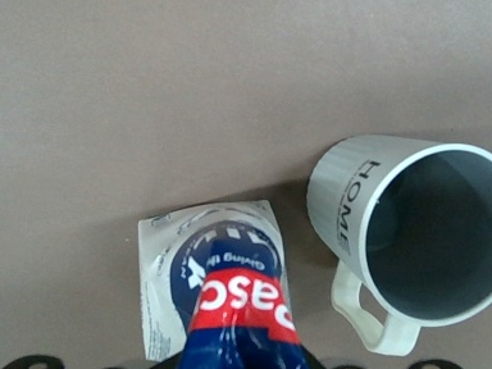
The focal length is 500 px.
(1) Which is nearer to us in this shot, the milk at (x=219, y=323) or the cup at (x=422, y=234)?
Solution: the milk
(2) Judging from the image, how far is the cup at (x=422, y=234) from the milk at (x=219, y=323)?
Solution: 202 mm
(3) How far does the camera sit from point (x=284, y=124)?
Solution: 290 mm
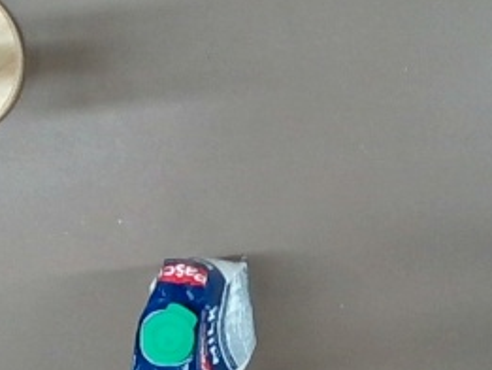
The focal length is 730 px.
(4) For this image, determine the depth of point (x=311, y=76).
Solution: 597 mm
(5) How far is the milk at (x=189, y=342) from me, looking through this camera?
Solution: 413 mm
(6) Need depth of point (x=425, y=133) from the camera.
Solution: 598 mm
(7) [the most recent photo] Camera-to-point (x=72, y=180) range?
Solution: 599 mm
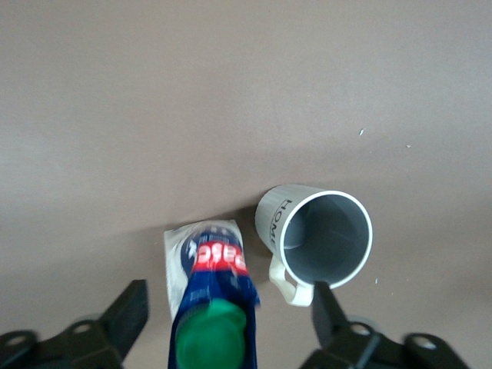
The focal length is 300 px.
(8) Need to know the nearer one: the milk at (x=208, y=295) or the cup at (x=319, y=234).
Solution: the milk
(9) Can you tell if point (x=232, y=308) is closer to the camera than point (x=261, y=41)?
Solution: yes
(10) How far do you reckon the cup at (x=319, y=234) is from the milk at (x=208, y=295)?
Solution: 207 mm
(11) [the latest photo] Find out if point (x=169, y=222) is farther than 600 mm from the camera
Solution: no
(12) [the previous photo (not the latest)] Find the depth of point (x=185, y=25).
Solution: 596 mm
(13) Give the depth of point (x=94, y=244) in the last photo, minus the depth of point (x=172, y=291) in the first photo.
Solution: 122 mm
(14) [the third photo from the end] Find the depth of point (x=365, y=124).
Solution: 297 mm
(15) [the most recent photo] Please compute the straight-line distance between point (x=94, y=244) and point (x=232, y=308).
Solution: 215 mm
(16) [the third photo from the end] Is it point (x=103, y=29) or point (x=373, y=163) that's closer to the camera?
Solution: point (x=373, y=163)
